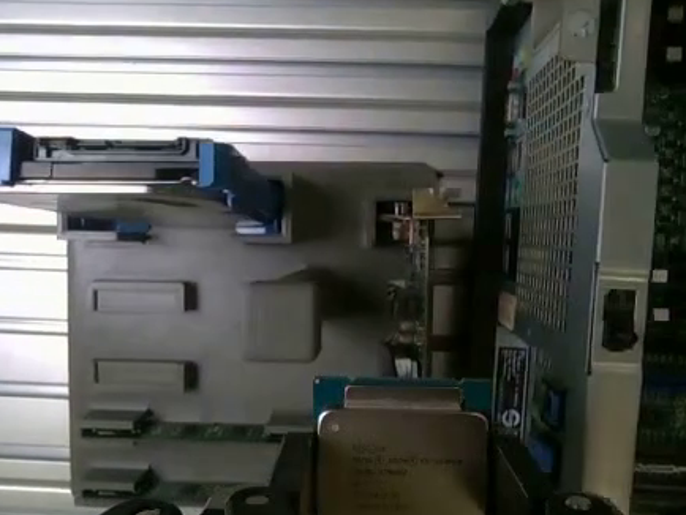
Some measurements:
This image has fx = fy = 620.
If you measured straight from point (2, 179) to the cpu located at (402, 484) with a ruler, what would you get in m? Format: JSON -> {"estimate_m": 0.169}
Tell me how far into the scene point (421, 84) sits, measured from the camera. [m] Format: JSON -> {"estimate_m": 0.362}
Give me the range from the camera to the cpu located at (402, 484). [m] Format: JSON -> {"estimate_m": 0.133}
Find out if point (407, 367) is farther than 0.16 meters from the camera
Format: JSON -> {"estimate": true}
Is point (587, 348) at less than 0.1 meters from the camera? Format: JSON -> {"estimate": false}
Straight-line distance, point (421, 84) to point (407, 367) in m? Format: JSON -> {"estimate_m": 0.168}
Point (587, 2) to point (587, 348), how far in m? Format: JSON -> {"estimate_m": 0.115}
